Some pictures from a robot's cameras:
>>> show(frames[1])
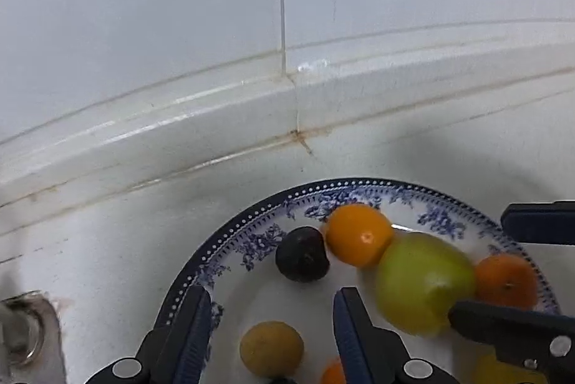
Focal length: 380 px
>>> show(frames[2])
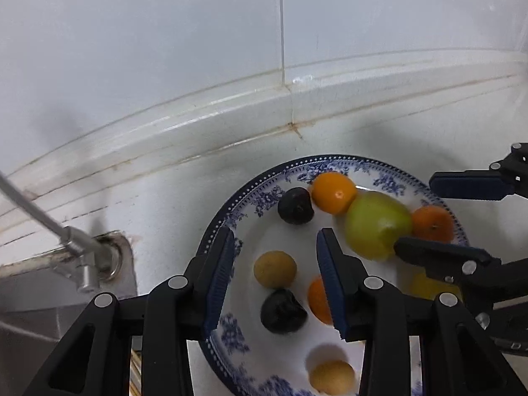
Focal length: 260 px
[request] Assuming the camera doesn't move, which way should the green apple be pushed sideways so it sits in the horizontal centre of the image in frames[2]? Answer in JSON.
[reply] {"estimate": "left"}
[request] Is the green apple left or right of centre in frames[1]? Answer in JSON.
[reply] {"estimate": "right"}
